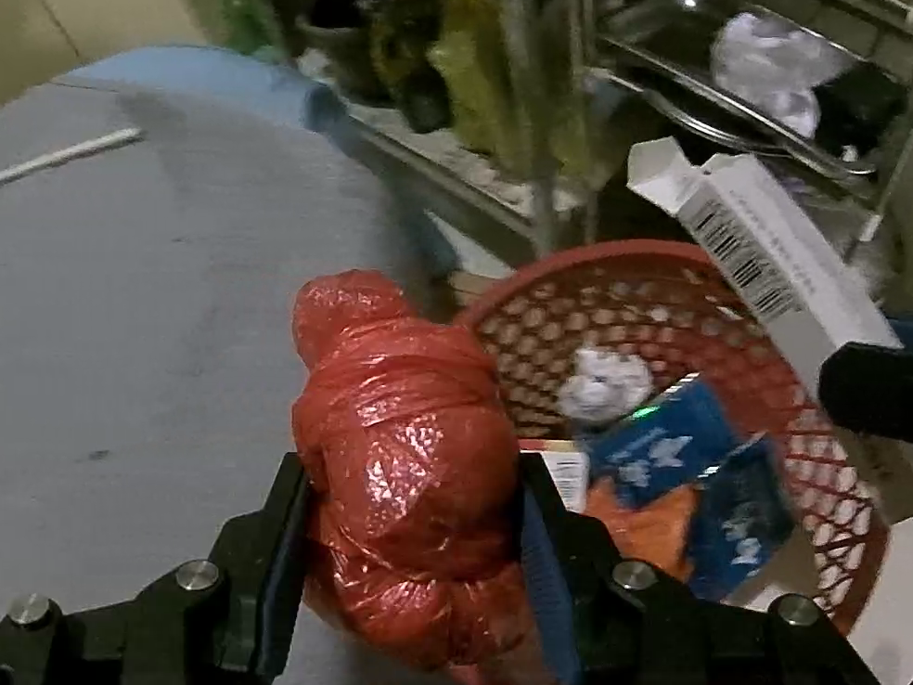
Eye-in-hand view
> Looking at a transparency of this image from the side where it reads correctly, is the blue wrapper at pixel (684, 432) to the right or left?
Right
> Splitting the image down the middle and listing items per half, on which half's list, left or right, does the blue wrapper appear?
Right
